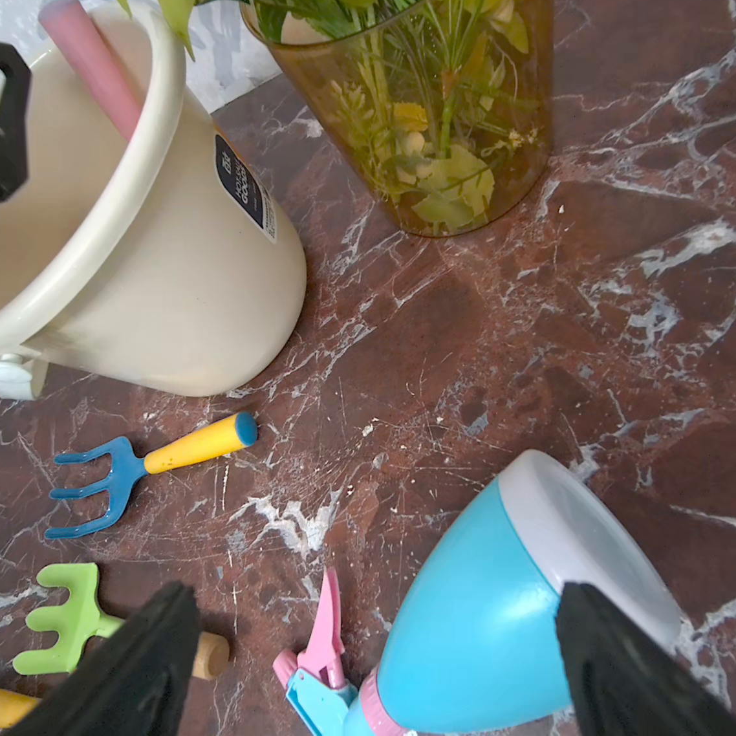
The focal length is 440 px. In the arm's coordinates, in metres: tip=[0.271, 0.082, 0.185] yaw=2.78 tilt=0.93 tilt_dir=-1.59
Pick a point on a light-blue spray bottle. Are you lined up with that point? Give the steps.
Light-blue spray bottle: at (467, 617)
Spot straight below the gripper: (477, 575)
Gap right in the image ≈ -0.006 m
Gap up in the image ≈ -0.015 m
Image right, in the arm's axes = (cos(yaw), sin(yaw)) = (cos(2.78), sin(2.78)) = (-0.935, 0.354)
Image up, in the arm's axes = (-sin(yaw), cos(yaw)) = (-0.354, -0.935)
Move = gap right × image right + gap up × image up = -0.006 × (-0.935, 0.354) + (-0.015) × (-0.354, -0.935) = (0.011, 0.012) m
Target = tip + move = (0.271, 0.082) + (0.011, 0.012) = (0.282, 0.094) m
Length of the move = √(0.011² + 0.012²) = 0.016 m
Lined up (within 0.02 m)? 0.016 < 0.02, so yes
